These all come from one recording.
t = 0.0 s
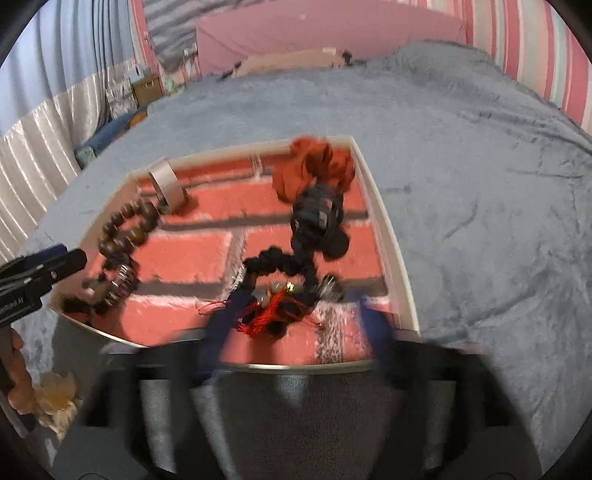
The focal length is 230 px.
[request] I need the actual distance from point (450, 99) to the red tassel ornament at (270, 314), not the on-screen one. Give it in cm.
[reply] approx. 76 centimeters
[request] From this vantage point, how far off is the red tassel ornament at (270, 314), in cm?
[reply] approx. 13 centimeters
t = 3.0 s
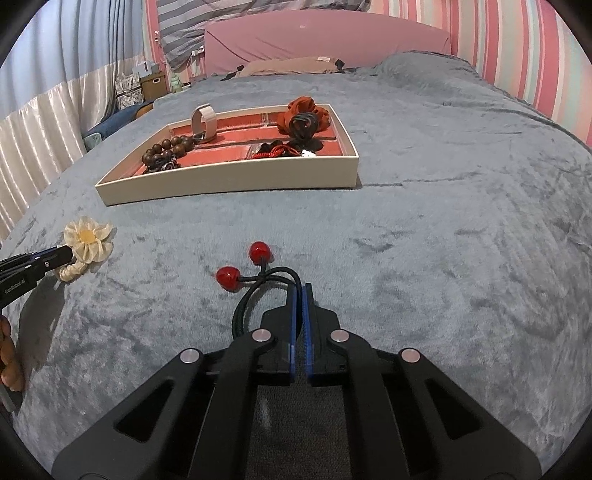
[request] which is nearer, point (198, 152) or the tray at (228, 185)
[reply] the tray at (228, 185)
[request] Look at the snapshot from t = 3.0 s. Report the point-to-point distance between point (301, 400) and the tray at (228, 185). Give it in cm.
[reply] approx. 20 centimeters
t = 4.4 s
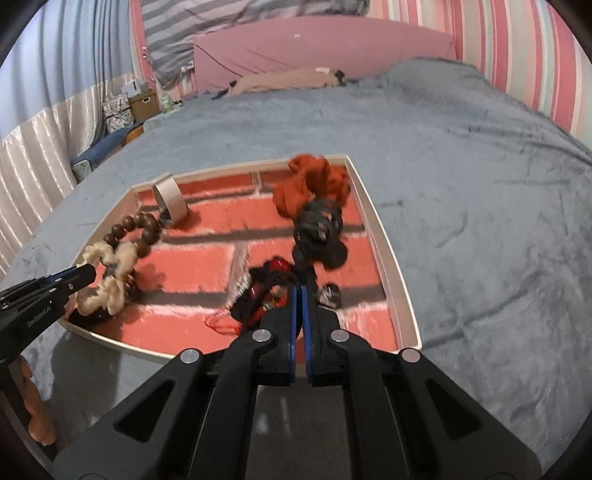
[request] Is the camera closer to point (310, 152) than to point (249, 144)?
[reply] yep
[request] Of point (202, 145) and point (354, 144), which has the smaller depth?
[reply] point (354, 144)
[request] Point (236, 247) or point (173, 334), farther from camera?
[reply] point (236, 247)
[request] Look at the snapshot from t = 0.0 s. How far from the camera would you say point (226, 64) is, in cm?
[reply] approx. 127 centimeters
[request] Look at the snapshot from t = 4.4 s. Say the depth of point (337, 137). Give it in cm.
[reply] approx. 42 centimeters
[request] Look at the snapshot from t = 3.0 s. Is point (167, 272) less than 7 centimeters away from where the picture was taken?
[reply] nope
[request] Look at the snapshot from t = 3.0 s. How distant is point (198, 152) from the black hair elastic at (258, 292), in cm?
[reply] approx. 27 centimeters
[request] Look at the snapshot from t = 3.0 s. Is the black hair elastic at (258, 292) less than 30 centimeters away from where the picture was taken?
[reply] yep
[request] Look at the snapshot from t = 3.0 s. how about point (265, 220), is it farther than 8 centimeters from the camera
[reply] yep
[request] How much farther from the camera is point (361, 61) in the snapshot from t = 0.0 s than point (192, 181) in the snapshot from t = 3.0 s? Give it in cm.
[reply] 90 centimeters
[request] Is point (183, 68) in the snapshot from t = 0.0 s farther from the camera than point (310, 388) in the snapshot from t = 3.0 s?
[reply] yep
